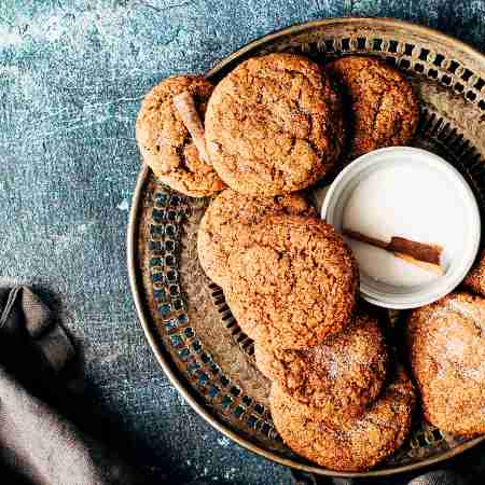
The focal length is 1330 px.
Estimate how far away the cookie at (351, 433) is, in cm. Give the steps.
Opposite edges: (271, 417), (415, 403)
True size ≈ 8.3 cm
Size in pixels = √((415 - 271)² + (417 - 403)²) = 145 px
Distance = focal length × true size / size in pixels = 1330 × 8.3 / 145 = 76.1 cm
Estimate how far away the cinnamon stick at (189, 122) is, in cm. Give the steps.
Opposite edges: (181, 92), (207, 164)
True size ≈ 4.3 cm
Size in pixels = √((207 - 181)² + (164 - 92)²) = 77 px
Distance = focal length × true size / size in pixels = 1330 × 4.3 / 77 = 74.3 cm
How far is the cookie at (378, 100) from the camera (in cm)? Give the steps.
Opposite edges: (365, 55), (387, 147)
True size ≈ 5.4 cm
Size in pixels = √((387 - 365)² + (147 - 55)²) = 95 px
Distance = focal length × true size / size in pixels = 1330 × 5.4 / 95 = 75.6 cm
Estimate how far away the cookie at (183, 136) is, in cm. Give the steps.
Opposite edges: (180, 74), (194, 197)
True size ≈ 7.1 cm
Size in pixels = √((194 - 180)² + (197 - 74)²) = 124 px
Distance = focal length × true size / size in pixels = 1330 × 7.1 / 124 = 76.2 cm
